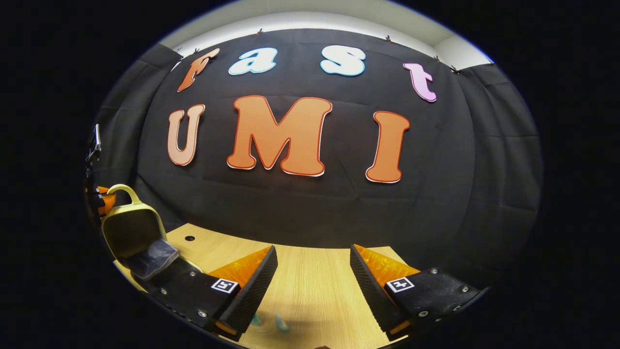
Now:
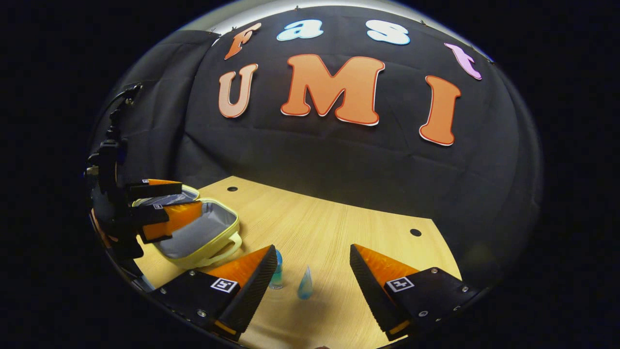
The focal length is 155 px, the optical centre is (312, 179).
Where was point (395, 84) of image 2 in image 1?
[342, 125]
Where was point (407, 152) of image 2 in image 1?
[354, 195]
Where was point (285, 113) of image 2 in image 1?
[231, 166]
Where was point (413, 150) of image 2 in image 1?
[361, 193]
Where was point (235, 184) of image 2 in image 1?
[191, 233]
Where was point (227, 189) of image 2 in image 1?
[185, 238]
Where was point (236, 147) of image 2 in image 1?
[187, 196]
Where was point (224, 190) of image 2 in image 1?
[182, 239]
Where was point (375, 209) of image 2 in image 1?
[331, 249]
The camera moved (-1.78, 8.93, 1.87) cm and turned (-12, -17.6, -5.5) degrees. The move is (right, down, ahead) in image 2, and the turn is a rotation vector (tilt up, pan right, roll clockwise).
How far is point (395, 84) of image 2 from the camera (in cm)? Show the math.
Match in image 1: (342, 125)
Lens distortion: too large to triangulate
Depth by eye ≈ 37.5 cm
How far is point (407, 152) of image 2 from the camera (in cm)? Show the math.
Match in image 1: (354, 195)
Lens distortion: too large to triangulate
Depth by eye ≈ 47.5 cm
